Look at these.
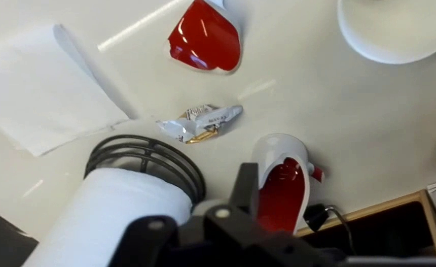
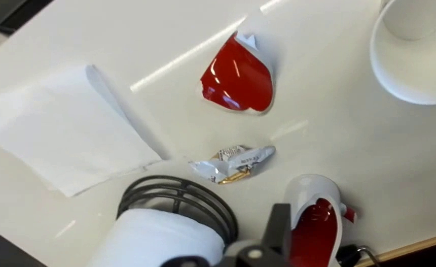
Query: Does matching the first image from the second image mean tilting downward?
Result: Yes.
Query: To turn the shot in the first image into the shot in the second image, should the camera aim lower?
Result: No.
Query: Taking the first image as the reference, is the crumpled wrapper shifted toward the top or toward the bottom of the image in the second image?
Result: Toward the bottom.
